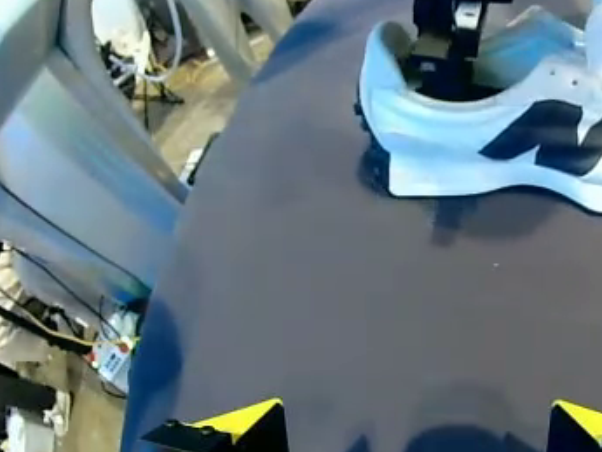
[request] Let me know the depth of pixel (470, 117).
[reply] 0.193 m.
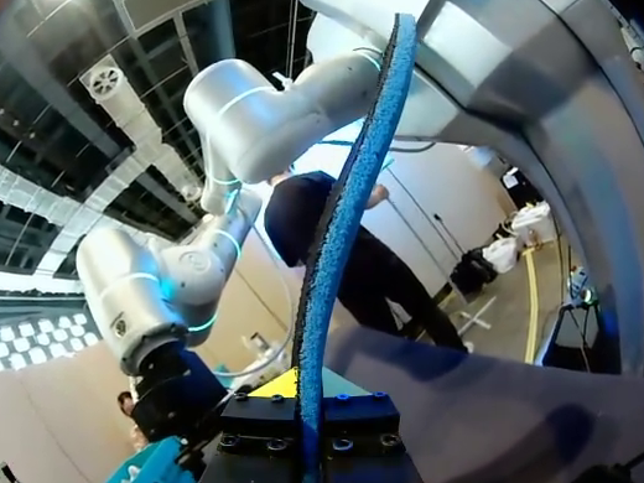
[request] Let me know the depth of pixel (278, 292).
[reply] 2.166 m.
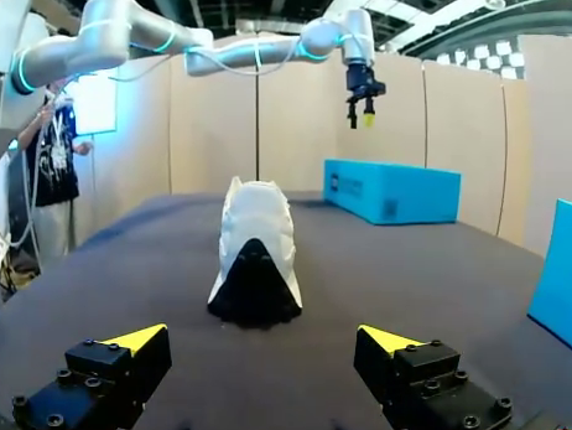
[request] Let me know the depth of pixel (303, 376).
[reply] 0.161 m.
